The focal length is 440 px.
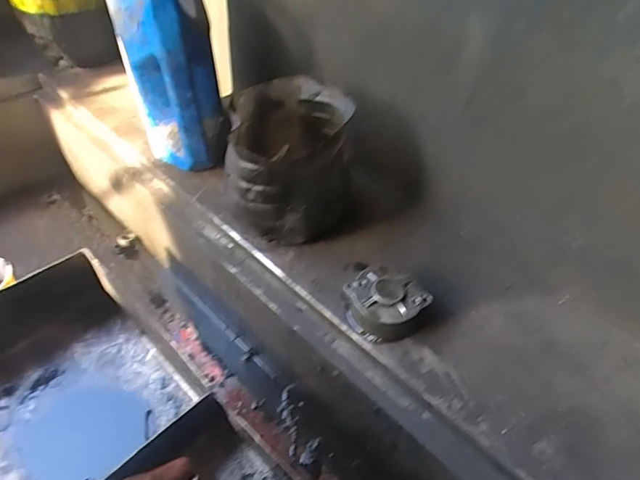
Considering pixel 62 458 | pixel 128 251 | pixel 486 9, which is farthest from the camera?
pixel 128 251

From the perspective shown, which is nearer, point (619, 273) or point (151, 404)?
point (619, 273)

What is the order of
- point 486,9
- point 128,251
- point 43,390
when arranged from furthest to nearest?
1. point 128,251
2. point 43,390
3. point 486,9

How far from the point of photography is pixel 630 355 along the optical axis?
489 mm

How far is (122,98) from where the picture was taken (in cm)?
83.5

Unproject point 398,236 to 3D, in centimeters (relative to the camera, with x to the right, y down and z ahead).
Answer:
(10.6, -0.4, 59.5)

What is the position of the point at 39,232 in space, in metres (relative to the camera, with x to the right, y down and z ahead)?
(-0.547, -0.015, 0.857)

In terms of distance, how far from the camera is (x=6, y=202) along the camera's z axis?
2.888ft

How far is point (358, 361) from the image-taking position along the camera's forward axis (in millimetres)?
511

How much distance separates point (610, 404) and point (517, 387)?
9.2 centimetres

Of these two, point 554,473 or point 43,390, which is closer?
point 554,473

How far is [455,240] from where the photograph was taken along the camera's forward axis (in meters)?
0.57

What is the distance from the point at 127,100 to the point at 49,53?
8.73 inches

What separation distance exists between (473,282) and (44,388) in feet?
2.05

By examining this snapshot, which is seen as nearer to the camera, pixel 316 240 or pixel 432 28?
pixel 432 28

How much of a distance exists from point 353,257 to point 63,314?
467 mm

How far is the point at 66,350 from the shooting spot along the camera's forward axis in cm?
68.5

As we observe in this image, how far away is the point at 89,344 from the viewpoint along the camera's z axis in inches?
27.22

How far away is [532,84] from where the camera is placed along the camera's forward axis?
462 millimetres

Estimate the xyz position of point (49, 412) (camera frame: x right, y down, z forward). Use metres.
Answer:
(-0.381, 0.243, 0.619)

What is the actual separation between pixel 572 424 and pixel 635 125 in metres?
0.30

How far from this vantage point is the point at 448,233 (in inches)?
22.68

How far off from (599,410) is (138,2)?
2.266 ft
